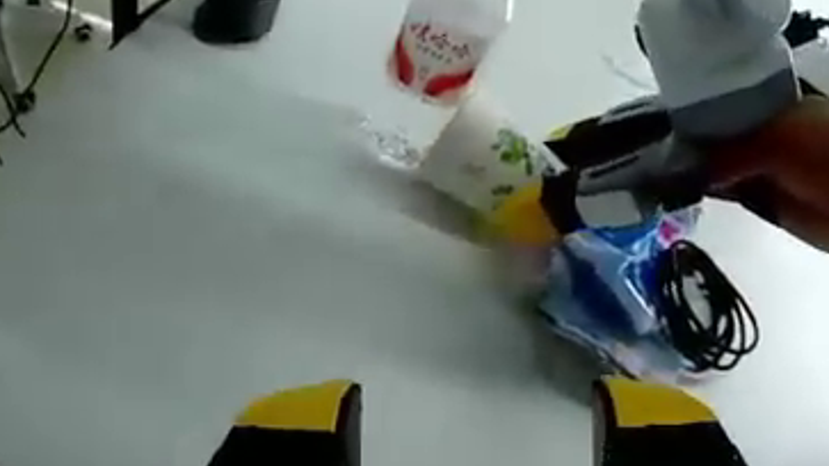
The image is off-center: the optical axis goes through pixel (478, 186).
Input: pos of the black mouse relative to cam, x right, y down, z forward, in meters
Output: (-0.170, -0.115, 0.299)
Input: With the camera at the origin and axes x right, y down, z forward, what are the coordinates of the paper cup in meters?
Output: (0.002, -0.007, 0.272)
